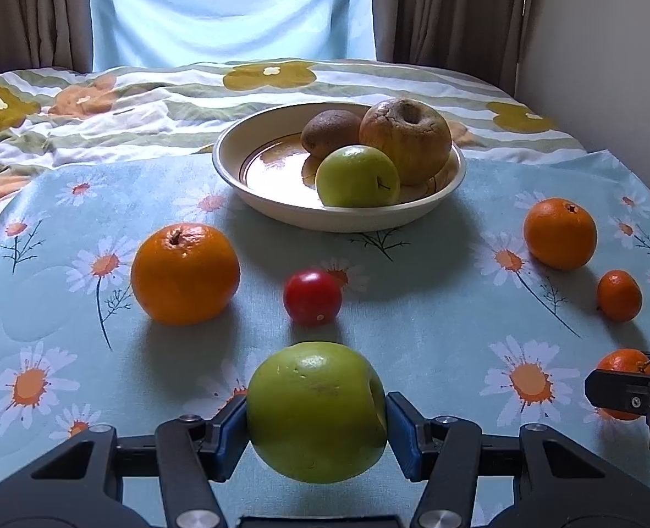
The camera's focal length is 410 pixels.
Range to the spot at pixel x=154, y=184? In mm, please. 341 mm
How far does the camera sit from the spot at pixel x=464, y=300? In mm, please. 248 mm
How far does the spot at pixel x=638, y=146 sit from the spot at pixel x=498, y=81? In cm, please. 71.4 cm
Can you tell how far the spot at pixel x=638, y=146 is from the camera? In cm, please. 80.6 cm
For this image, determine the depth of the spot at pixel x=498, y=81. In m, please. 1.385 m
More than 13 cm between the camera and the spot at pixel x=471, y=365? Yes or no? yes
